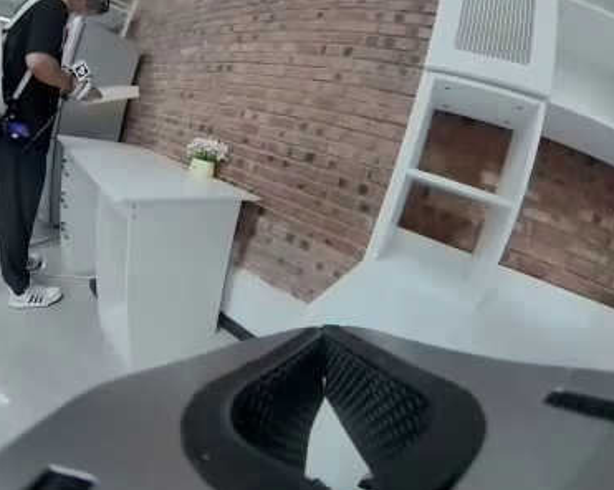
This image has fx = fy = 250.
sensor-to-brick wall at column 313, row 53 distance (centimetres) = 85.4
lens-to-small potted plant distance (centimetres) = 108.5
